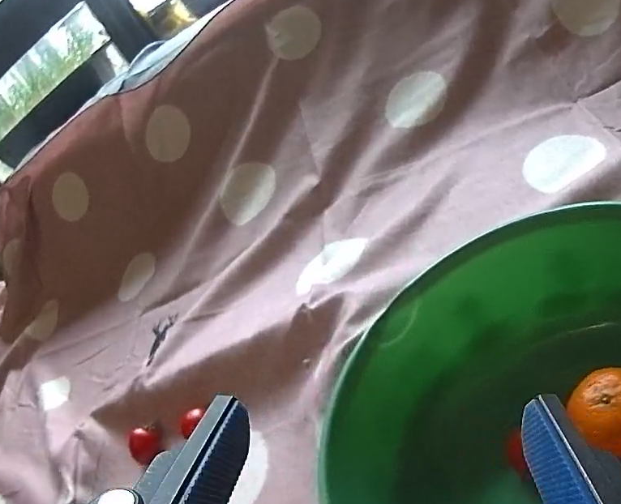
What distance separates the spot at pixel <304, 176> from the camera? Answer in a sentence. From the lens, the spot at pixel <304, 176> is about 49 cm away.
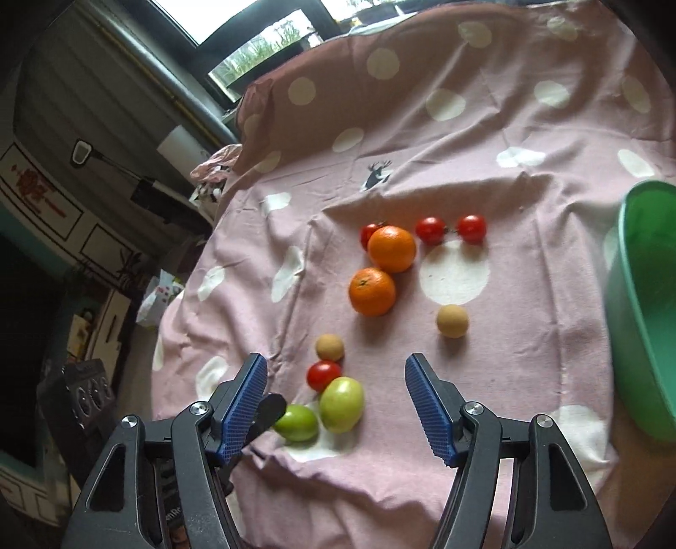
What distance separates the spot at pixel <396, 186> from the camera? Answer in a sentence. From the lens, the spot at pixel <396, 186> is about 27 cm away.
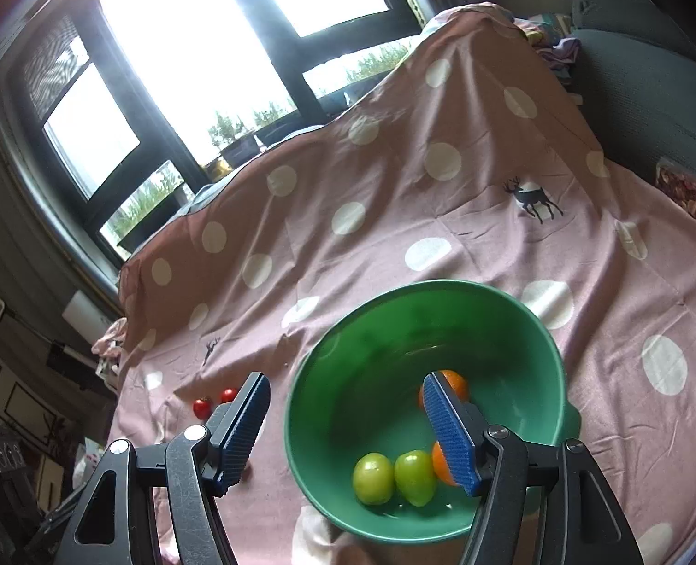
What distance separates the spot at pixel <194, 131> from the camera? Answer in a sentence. From the lens, the spot at pixel <194, 131> is about 102 cm away.
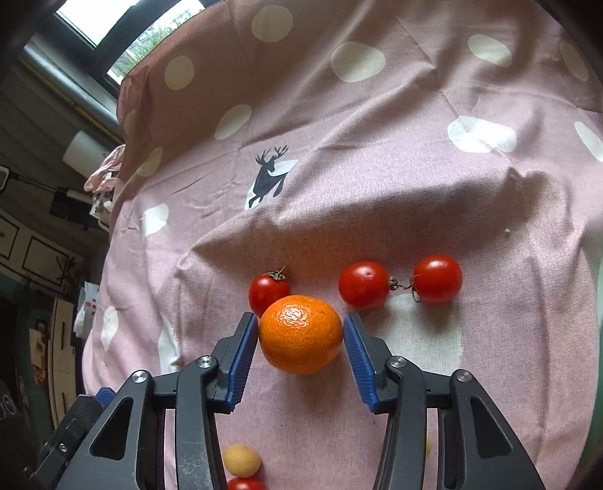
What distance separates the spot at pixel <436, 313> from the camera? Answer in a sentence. From the lens, the spot at pixel <436, 313> is about 12 cm away.
